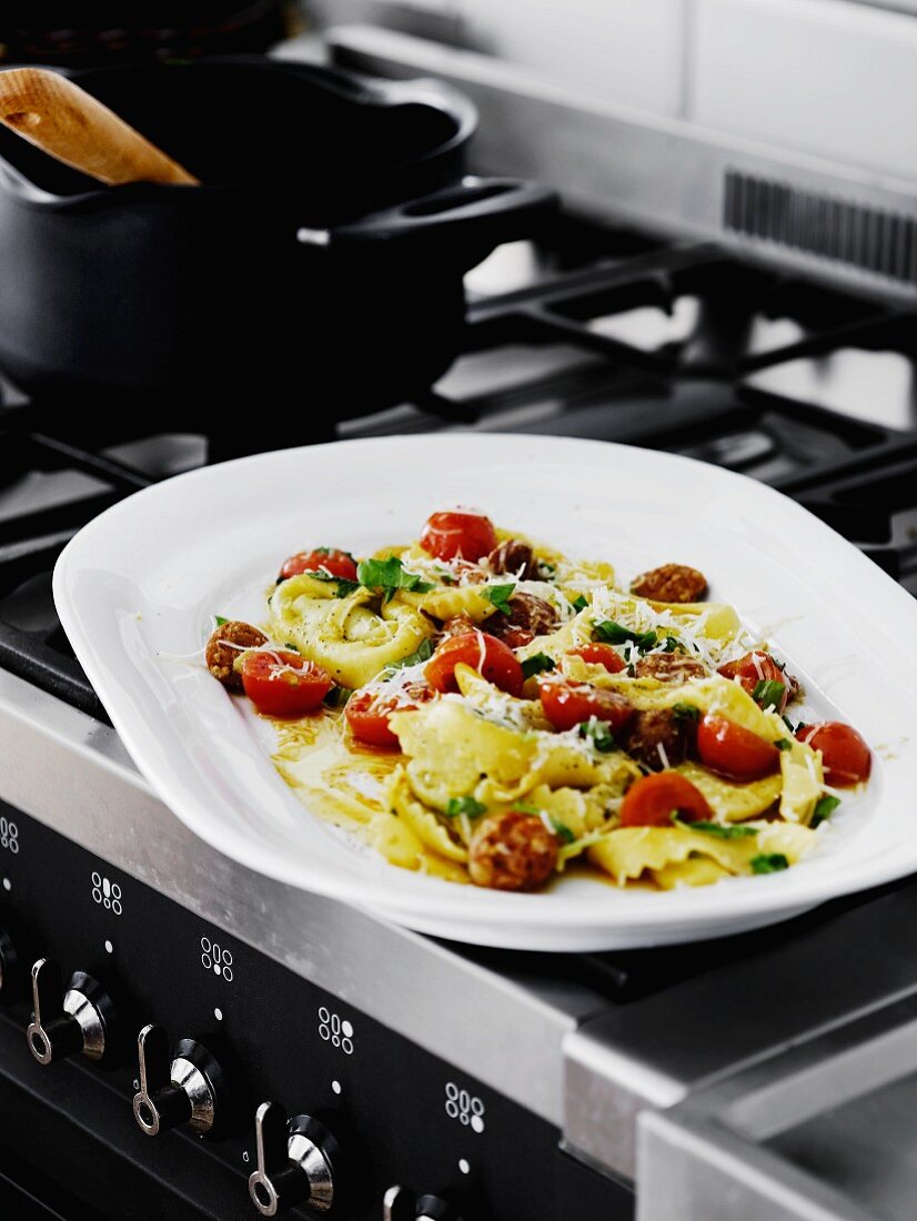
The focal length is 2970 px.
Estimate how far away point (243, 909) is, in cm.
90.4
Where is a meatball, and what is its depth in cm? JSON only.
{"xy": [512, 853], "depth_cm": 82.6}
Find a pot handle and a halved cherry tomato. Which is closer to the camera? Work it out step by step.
Pot handle: pixel (456, 218), depth ≈ 110.1 cm
Halved cherry tomato: pixel (477, 659), depth ≈ 92.1 cm
Depths: 92.1 < 110.1
Answer: halved cherry tomato
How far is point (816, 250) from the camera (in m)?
1.430
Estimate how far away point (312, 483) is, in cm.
108.2
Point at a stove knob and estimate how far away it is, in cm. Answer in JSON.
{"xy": [178, 1085], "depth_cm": 95.2}
